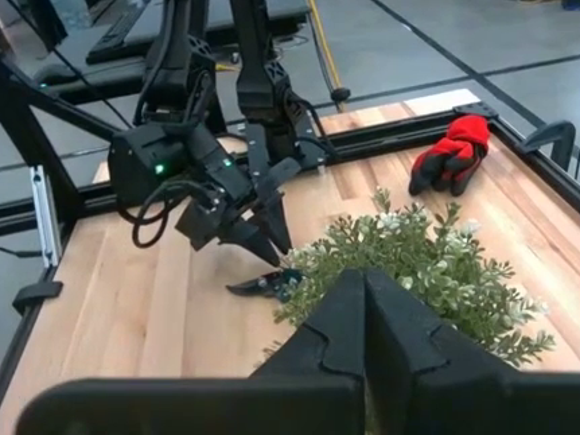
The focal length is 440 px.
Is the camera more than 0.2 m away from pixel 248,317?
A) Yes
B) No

A

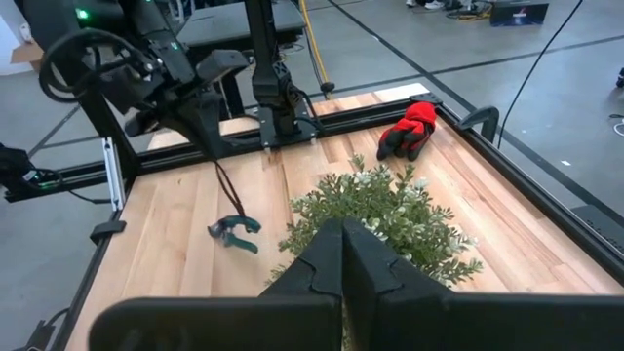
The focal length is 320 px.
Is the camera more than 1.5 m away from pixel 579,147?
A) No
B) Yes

B

